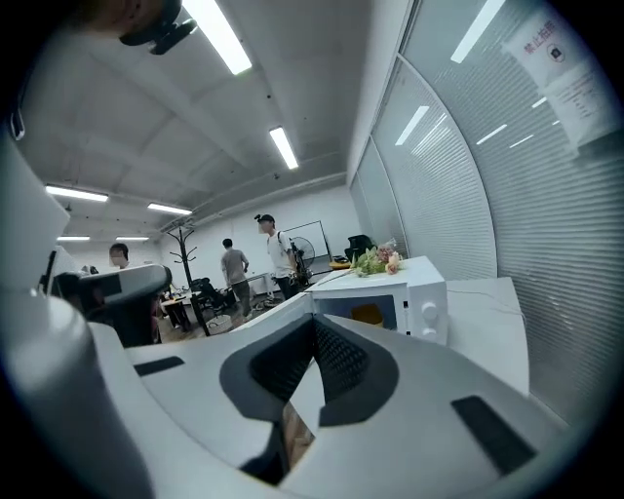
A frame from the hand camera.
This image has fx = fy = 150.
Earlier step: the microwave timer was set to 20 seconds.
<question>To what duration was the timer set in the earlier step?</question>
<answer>20 seconds.</answer>
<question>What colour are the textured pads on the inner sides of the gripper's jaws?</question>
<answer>The textured pads are black.</answer>
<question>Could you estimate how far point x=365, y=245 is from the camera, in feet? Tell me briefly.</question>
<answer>Maybe 6.9 ft.</answer>
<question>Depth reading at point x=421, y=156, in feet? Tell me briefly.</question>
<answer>Roughly 3.4 ft.</answer>
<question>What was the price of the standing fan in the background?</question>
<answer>The photo cannot show its price.</answer>
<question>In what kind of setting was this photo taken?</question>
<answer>It was taken in an indoor room that resembles an office or workshop.</answer>
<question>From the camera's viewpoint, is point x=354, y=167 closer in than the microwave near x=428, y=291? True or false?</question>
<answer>false</answer>
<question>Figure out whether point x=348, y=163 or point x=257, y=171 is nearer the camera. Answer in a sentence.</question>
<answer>I'd say point x=348, y=163.</answer>
